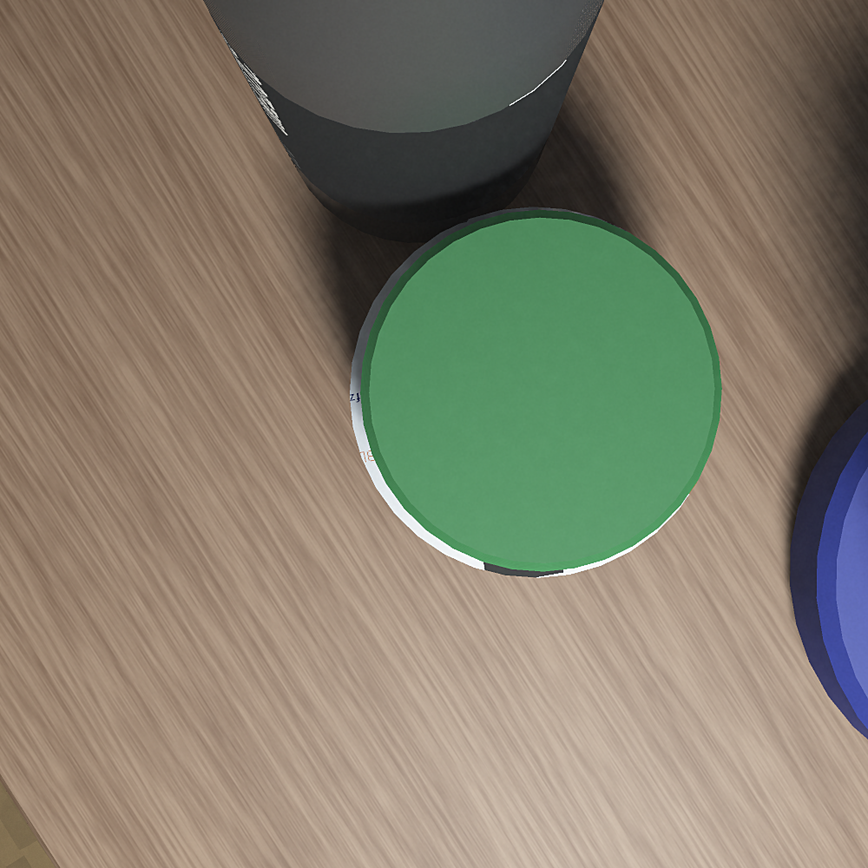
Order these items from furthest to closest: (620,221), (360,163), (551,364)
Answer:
(620,221), (551,364), (360,163)

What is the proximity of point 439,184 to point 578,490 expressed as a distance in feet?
0.239

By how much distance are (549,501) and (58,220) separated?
0.179 metres

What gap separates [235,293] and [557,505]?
138 mm

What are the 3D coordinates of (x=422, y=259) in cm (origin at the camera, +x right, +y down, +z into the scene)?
(-0.3, -3.8, 29.7)

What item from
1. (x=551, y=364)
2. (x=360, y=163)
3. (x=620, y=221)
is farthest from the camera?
(x=620, y=221)

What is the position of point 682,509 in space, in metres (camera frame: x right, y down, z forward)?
(0.071, 0.022, 0.392)

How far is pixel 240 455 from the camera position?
0.392m

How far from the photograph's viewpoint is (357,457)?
1.285 feet

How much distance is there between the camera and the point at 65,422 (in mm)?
391

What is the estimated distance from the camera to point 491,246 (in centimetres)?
29.5

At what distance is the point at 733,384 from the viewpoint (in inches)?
15.41

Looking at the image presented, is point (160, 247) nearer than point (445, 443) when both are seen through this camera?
No

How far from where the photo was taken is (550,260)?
0.970ft

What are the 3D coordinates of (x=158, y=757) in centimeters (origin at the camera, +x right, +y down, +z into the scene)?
(-7.9, 9.3, 39.2)

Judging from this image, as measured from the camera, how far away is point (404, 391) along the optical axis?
0.971 feet

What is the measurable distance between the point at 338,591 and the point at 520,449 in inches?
4.50

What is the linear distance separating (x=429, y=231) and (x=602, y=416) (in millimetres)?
96

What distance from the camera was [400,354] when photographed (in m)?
0.296

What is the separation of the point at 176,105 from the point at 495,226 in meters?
0.137

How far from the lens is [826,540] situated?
1.179 ft
